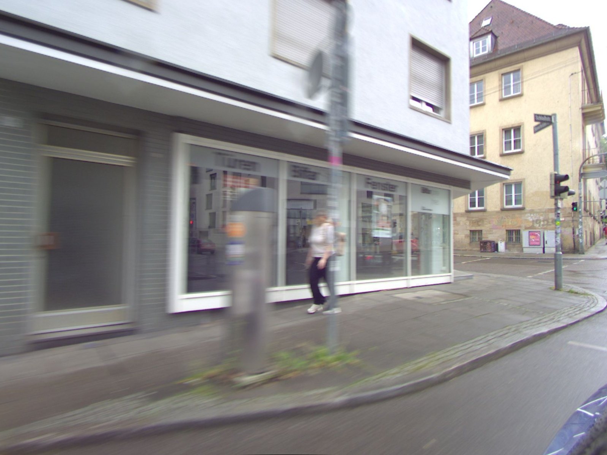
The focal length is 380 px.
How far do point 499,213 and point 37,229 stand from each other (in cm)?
2852

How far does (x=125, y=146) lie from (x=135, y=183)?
495 mm

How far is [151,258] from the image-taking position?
498 centimetres

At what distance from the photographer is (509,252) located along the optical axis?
24.2 metres

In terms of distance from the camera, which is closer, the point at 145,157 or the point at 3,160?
the point at 3,160

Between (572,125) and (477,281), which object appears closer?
(477,281)

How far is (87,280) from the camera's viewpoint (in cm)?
472

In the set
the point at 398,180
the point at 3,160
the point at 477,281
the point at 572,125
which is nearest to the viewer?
the point at 3,160

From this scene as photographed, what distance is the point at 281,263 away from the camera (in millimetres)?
6712

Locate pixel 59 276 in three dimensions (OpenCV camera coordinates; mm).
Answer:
(-3017, 586, 4538)

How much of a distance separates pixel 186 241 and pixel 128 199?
96cm

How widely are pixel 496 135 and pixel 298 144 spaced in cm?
2554

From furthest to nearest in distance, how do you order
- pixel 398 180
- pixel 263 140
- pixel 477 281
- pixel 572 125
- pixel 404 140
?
pixel 572 125 → pixel 477 281 → pixel 398 180 → pixel 404 140 → pixel 263 140

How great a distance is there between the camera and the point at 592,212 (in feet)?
93.6

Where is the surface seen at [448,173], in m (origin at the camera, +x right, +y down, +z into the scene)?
(3.70, -1.33, 9.81)

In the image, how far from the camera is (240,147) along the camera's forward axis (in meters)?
5.81

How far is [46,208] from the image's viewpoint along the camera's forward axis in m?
4.49

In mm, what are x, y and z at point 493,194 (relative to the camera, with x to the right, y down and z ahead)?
(13555, -2277, 27521)

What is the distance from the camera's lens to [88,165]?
4.80 m

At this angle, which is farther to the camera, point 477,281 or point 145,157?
point 477,281

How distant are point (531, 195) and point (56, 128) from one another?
92.3ft

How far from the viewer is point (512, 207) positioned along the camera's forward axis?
87.3 feet

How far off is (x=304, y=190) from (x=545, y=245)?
69.4 feet
